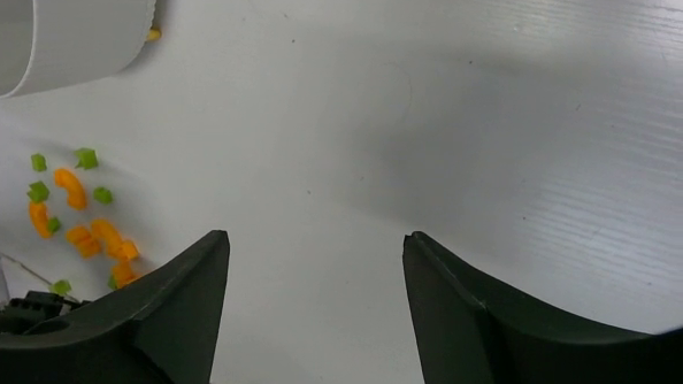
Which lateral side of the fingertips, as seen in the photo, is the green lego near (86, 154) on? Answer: Left.
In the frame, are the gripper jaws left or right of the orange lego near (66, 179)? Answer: Right.
